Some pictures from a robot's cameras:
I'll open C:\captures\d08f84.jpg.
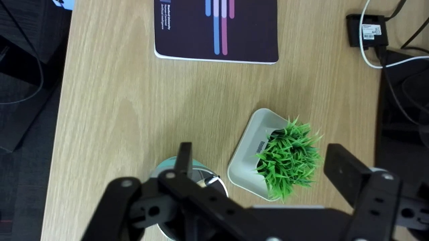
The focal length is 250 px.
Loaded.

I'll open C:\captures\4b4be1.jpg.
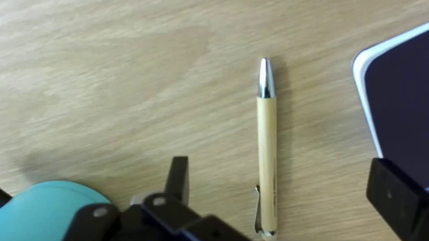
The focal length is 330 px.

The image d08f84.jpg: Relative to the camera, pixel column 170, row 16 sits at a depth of 0.366 metres.
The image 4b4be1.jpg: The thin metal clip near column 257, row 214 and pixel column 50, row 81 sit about 0.149 metres from each other.
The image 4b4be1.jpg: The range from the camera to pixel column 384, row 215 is 0.144 metres.
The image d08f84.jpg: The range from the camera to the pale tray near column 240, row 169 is 0.410 metres.
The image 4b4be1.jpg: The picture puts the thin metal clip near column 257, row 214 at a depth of 0.215 metres.
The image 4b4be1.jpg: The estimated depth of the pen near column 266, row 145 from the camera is 0.183 metres.
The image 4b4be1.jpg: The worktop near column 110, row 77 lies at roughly 0.188 metres from the camera.
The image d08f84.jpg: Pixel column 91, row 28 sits 0.340 metres from the camera.
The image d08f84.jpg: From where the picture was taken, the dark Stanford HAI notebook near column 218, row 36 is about 0.388 metres away.
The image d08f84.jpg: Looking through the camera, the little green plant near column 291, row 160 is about 0.342 metres away.
